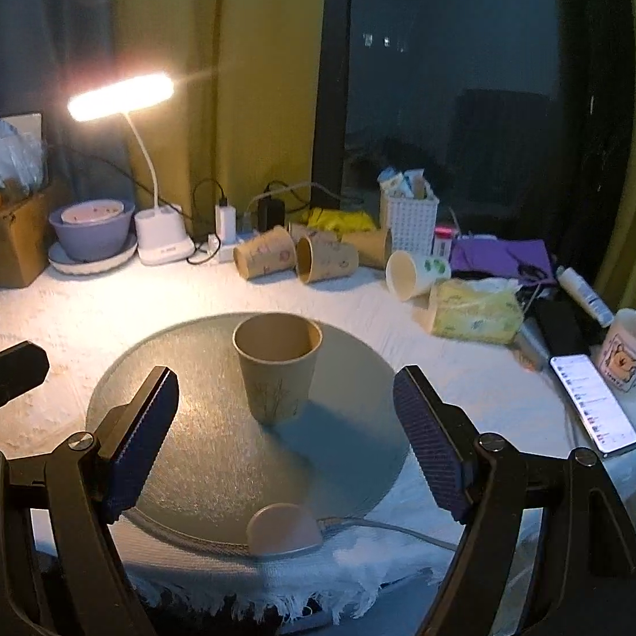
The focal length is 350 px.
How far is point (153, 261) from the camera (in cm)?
57.8
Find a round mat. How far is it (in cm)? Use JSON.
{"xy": [198, 451], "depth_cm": 26.4}
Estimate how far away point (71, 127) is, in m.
0.547
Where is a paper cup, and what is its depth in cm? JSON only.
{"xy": [276, 368], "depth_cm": 25.6}
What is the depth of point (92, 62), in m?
0.484
